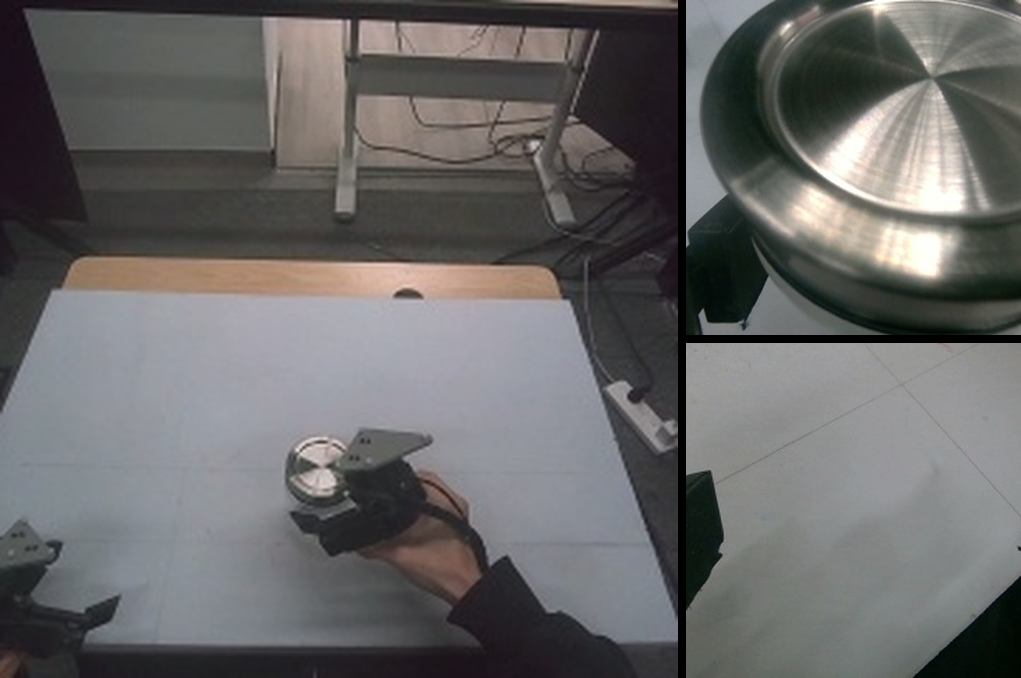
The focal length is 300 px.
* **which nearer the surface at (711, 197) or the surface at (711, 53):** the surface at (711, 197)
* **measured depth of the surface at (708, 63):** 28.8 cm
* **the surface at (694, 76) distance from lens:** 27.9 cm
* **range the surface at (711, 53) to the surface at (708, 63):** 1.5 cm
* **3D dist the surface at (694, 76) to the surface at (711, 197):** 13.7 cm
